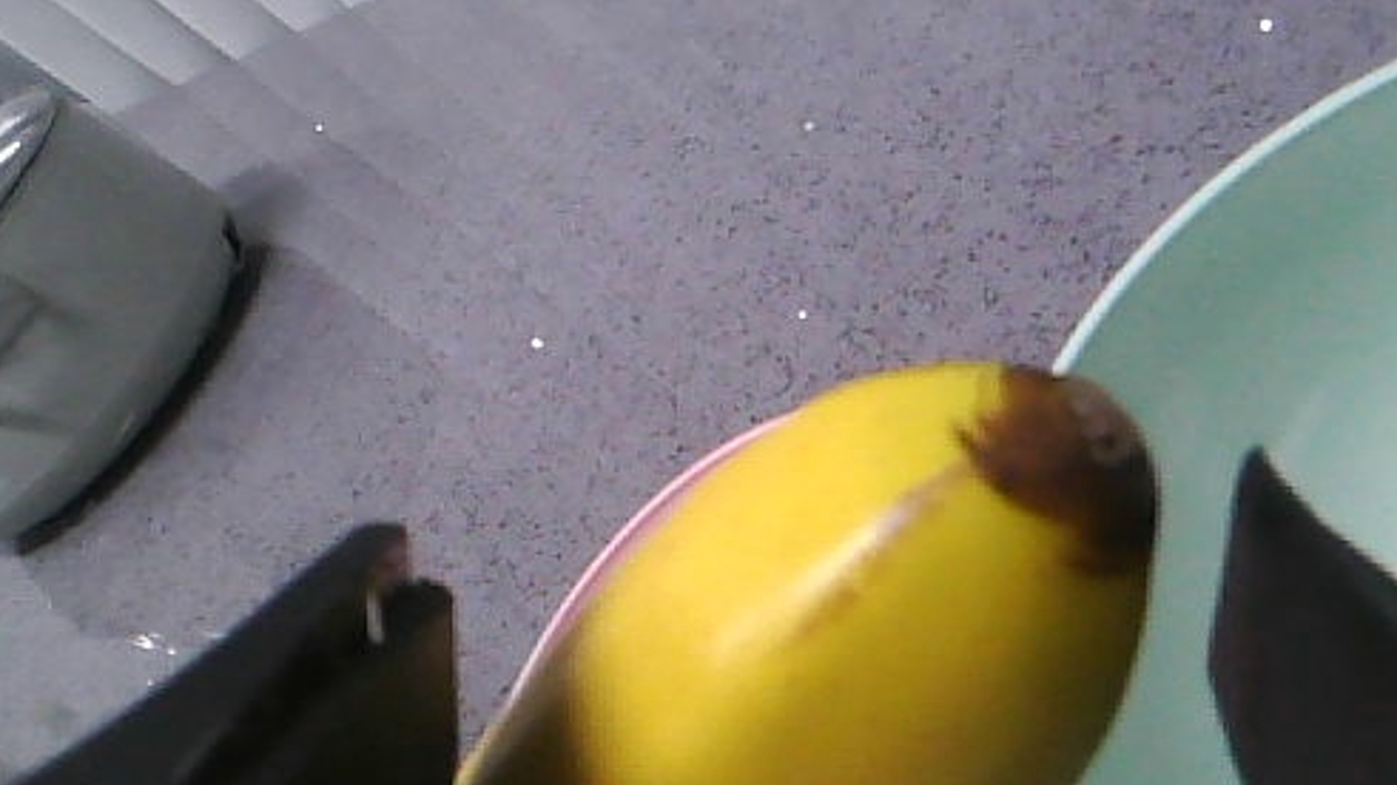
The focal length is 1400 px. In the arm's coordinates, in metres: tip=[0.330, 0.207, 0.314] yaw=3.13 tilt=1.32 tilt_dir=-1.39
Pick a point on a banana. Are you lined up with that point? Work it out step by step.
Banana: at (843, 681)
Where the gripper would land if it went straight down: (835, 619)
Error right in the image ≈ 0.009 m
Error up in the image ≈ -0.016 m
Image right, in the arm's axes = (cos(yaw), sin(yaw)) = (cos(3.13), sin(3.13)) = (-1.000, 0.012)
Image up, in the arm's axes = (-sin(yaw), cos(yaw)) = (-0.012, -1.000)
Move = error right × image right + error up × image up = 0.009 × (-1.000, 0.012) + (-0.016) × (-0.012, -1.000) = (-0.009, 0.016) m
Target = tip + move = (0.330, 0.207) + (-0.009, 0.016) = (0.321, 0.223) m
Distance to move = √((-0.009)² + 0.016²) = 0.018 m
Lined up (within 0.02 m)? 0.018 < 0.02, so yes
